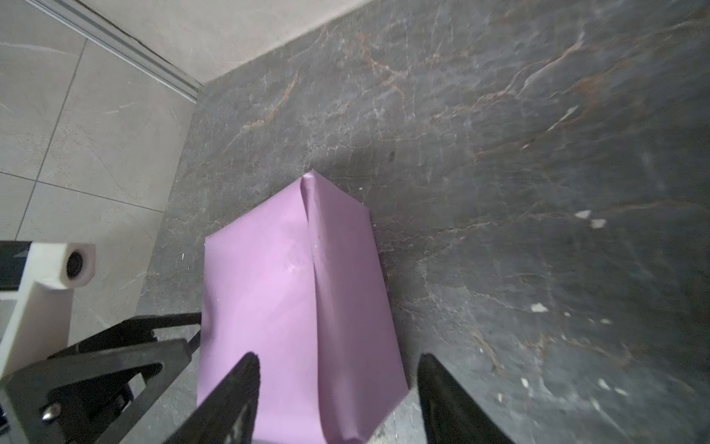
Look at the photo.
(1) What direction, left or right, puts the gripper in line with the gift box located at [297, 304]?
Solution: left
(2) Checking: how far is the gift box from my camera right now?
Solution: roughly 0.142 m
